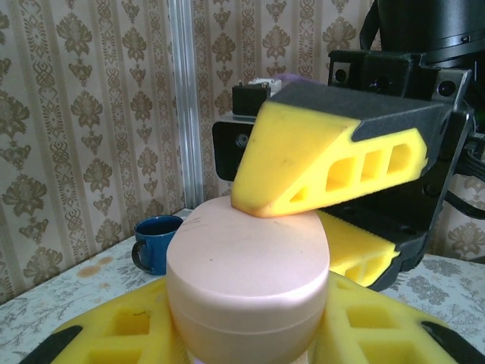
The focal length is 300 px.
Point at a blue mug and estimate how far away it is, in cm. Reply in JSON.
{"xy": [148, 259], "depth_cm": 52.1}
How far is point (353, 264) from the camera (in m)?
0.112
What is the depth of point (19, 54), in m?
0.472
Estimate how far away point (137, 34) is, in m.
0.667
